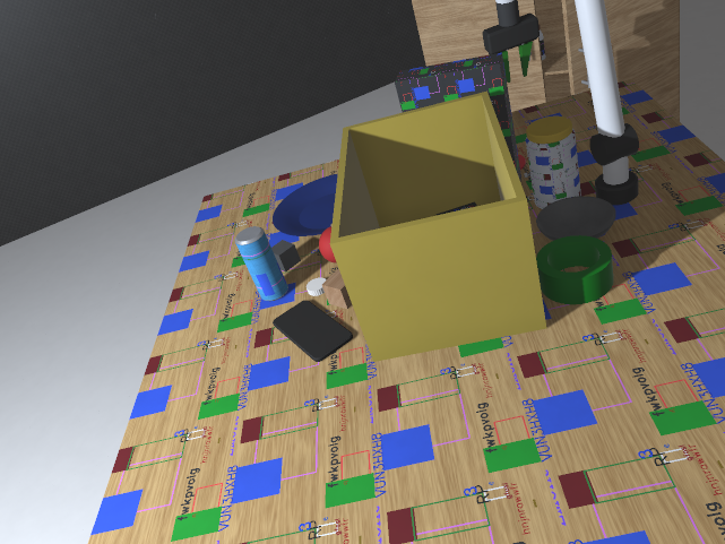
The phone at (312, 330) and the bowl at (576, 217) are 49cm apart.
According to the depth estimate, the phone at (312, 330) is 108cm from the camera.
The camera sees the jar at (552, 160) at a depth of 111cm.
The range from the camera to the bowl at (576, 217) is 113cm.
